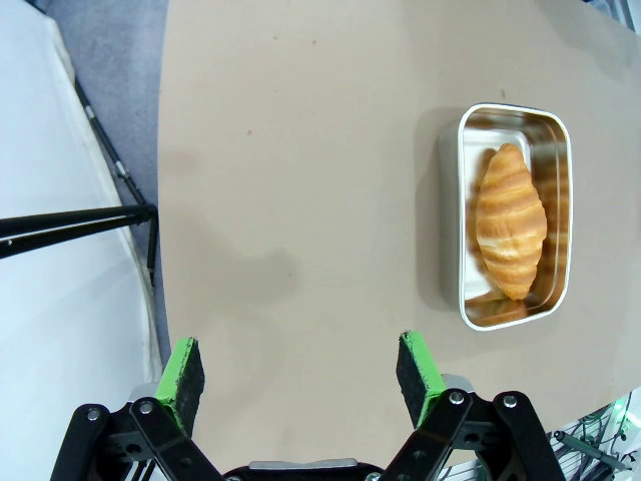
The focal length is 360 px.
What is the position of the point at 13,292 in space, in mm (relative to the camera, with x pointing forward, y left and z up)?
(521, 596, -90)

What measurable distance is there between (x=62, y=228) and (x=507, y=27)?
74.7 cm

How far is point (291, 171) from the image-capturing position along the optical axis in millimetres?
292

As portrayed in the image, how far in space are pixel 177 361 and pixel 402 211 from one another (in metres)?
0.240

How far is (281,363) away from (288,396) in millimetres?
37

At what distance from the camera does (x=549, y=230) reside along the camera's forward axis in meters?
0.306

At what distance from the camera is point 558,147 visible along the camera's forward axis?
279 millimetres

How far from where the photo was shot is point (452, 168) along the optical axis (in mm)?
288

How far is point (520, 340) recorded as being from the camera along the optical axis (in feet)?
1.167

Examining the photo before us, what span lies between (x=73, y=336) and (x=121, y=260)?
326mm

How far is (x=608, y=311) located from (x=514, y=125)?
0.976ft

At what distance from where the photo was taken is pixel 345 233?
30.7 centimetres

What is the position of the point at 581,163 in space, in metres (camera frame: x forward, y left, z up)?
(0.333, -0.297, 0.093)

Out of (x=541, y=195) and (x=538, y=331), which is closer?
(x=541, y=195)

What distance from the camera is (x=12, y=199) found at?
0.574 metres

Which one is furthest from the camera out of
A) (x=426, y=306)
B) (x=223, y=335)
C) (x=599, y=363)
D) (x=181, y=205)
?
(x=599, y=363)

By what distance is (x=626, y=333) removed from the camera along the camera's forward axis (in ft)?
1.294

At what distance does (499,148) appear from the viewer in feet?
1.024

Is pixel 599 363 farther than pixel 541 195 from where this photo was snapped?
Yes

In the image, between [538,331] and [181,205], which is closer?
[181,205]

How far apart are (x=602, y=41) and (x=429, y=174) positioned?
0.340 m

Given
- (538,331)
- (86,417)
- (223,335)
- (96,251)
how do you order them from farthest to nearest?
1. (96,251)
2. (538,331)
3. (223,335)
4. (86,417)

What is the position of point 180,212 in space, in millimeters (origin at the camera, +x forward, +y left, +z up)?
(284, 115, 27)
